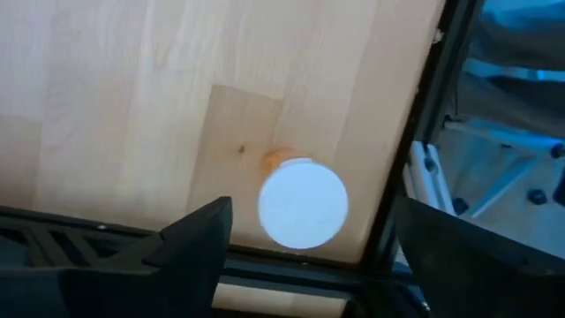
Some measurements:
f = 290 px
[INFO] closer to viewer the surface at 319,78 vs the surface at 438,301: the surface at 438,301
[INFO] farther target (the surface at 180,86, the surface at 469,195): the surface at 469,195
[INFO] the surface at 469,195–the surface at 319,78 distance: 1.279m
[INFO] depth to the surface at 237,122: 0.195m
